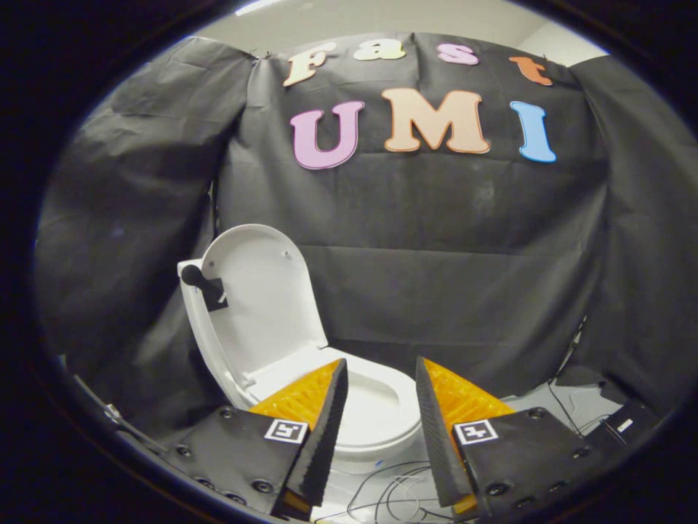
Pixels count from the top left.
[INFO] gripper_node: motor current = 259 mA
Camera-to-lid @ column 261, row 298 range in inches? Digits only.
23.1
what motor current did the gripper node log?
It logged 259 mA.
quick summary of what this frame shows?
A fisheye view of a two-finger gripper facing a white toilet with its lid up, in front of black cloth with colorful letters spelling Fast UMI.
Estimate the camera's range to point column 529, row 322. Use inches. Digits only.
25.7
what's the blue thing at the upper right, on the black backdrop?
It's a blue cutout of the letter I.
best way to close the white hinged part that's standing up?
Push it down slowly, don't let it slam.
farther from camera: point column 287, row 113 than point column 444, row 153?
yes
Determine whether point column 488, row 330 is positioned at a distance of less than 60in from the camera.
yes
